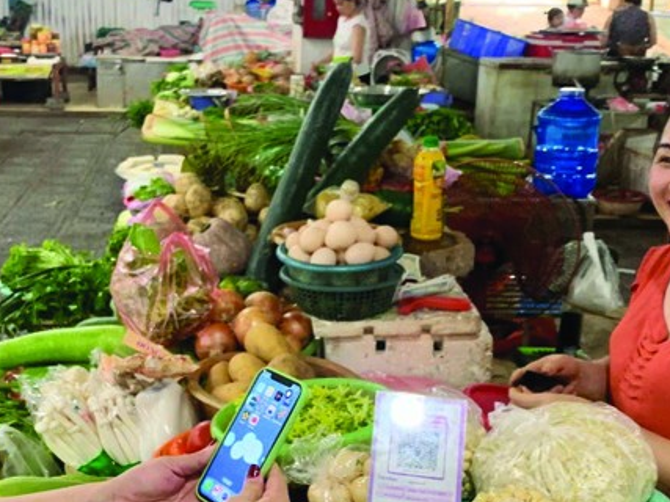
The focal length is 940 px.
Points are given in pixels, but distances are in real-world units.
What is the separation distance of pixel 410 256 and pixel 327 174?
0.51 meters

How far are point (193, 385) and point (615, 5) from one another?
19307mm

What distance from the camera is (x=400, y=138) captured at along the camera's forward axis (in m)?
4.25

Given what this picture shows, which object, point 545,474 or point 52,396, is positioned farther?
point 52,396

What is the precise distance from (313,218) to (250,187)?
0.78 meters

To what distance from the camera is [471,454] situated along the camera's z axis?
163 centimetres

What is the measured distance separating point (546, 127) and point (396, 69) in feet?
6.18

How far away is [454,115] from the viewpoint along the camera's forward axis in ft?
19.6

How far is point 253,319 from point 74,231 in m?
5.04

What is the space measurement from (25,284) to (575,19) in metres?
12.9

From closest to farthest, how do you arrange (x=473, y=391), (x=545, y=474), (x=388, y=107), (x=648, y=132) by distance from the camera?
(x=545, y=474), (x=473, y=391), (x=388, y=107), (x=648, y=132)

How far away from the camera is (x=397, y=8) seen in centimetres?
953

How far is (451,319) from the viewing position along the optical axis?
9.29ft

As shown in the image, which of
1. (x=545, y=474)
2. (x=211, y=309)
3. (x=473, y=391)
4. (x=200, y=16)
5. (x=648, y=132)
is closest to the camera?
(x=545, y=474)

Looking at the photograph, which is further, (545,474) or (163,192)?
(163,192)

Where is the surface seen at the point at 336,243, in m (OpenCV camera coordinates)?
(0.00, -0.02, 2.84)

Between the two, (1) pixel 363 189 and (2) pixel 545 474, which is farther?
(1) pixel 363 189

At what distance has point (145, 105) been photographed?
925 cm

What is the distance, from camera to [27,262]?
4.01 meters

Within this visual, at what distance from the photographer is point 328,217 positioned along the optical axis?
9.79 feet

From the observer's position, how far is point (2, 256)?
6.82 metres

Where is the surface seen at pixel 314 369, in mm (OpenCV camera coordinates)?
(-56, 315, 2483)

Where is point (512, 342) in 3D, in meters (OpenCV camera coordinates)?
(0.65, 0.34, 3.57)
